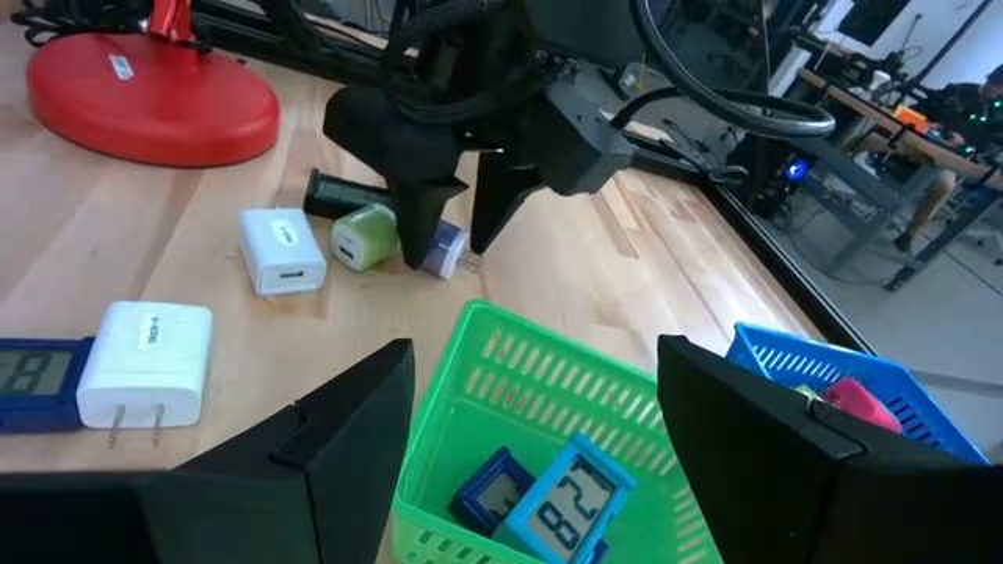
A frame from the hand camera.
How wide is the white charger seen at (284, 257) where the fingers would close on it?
Approx. 3.8 centimetres
